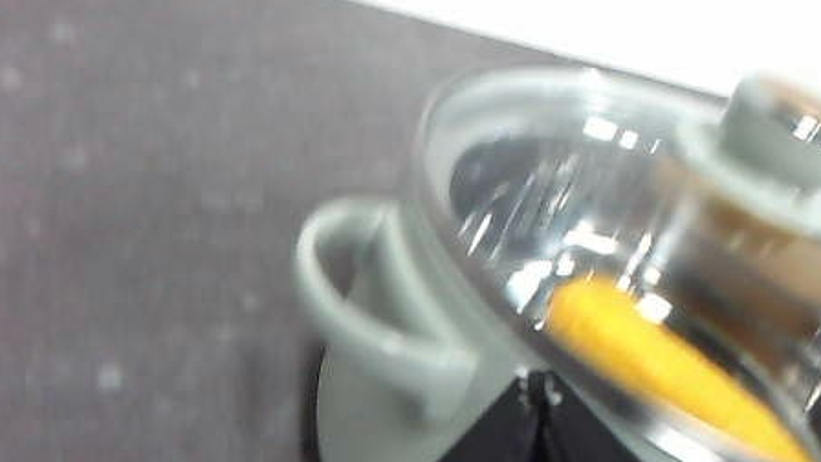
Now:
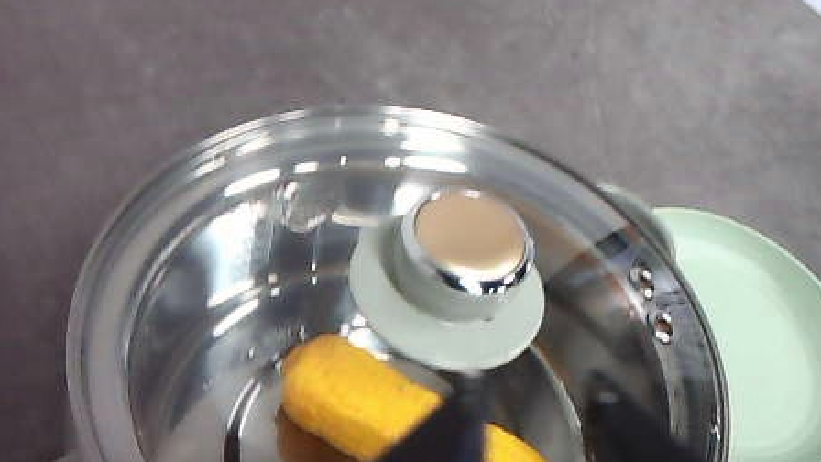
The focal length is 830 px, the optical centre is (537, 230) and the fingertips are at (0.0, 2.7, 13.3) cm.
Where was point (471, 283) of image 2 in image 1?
[807, 130]
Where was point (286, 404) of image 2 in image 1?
[553, 313]
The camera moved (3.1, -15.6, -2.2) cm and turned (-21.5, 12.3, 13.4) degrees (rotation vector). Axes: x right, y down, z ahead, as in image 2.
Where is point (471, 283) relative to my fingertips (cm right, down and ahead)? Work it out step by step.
In image 1: (807, 130)
Lens distortion: small
Without the rotation = (807, 130) rotated by (21.5, -12.3, -13.4) degrees = (571, -251)
Disparity in y = -251 − 283 = -534 px
Pixels from centre = -251 − 230 = -481 px
Depth = (focal length × move down − pixels from centre × move ahead) / disparity = (830 × (-15.6) − (-481) × (-2.2)) / (-534) = (-12948 − 1058.2) / (-534) = -14006.2 / (-534) = 26.2 cm
Right of the camera = (x − centre x) × depth / focal length = (471 − 537) × 26.2 / 830 = -2.1 cm
Down from the camera = (y − centre y) × depth / focal length = (283 − 230) × 26.2 / 830 = 1.7 cm
Offset = (right, down, depth) − fingertips = (-2.1, 1.7, 26.2) − (0.0, 2.7, 13.3) = (-2.1, -1.0, 12.9) cm
Would closing now pinch that exact spot? no
